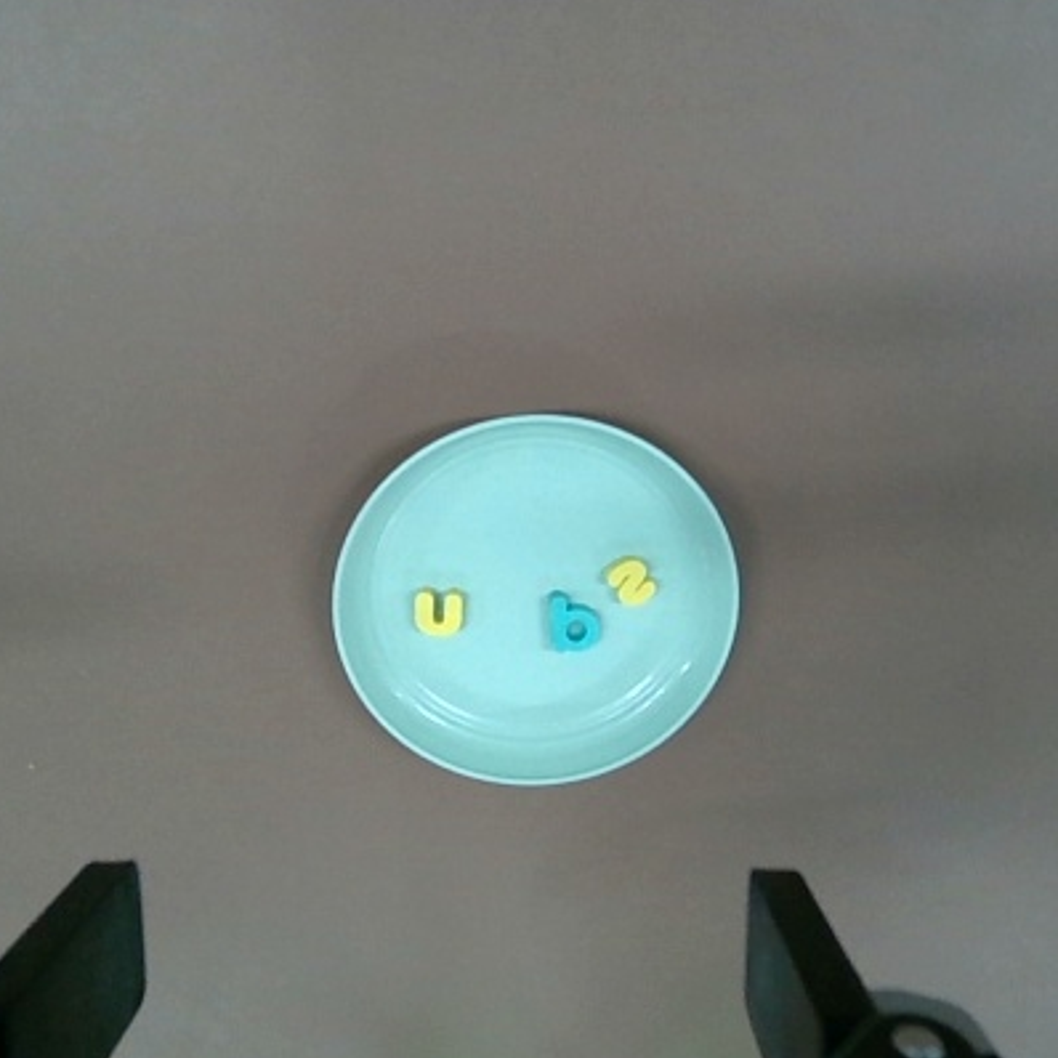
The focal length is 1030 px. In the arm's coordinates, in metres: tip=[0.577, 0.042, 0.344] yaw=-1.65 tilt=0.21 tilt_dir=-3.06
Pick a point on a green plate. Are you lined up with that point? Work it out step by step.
Green plate: at (463, 503)
Going straight down, the gripper lands at: (467, 426)
Gap right in the picture ~ -0.003 m
Gap up in the picture ~ -0.043 m
Picture right, in the arm's axes = (cos(yaw), sin(yaw)) = (cos(-1.65), sin(-1.65)) = (-0.079, -0.997)
Picture up, in the arm's axes = (-sin(yaw), cos(yaw)) = (0.997, -0.079)
Move = gap right * picture right + gap up * picture up = -0.003 * (-0.079, -0.997) + (-0.043) * (0.997, -0.079) = (-0.043, 0.006) m
Target = tip + move = (0.577, 0.042) + (-0.043, 0.006) = (0.534, 0.048) m
Distance to move = sqrt((-0.043)**2 + 0.006**2) = 0.043 m
Lined up (within 0.02 m)? 0.043 >= 0.02, so no
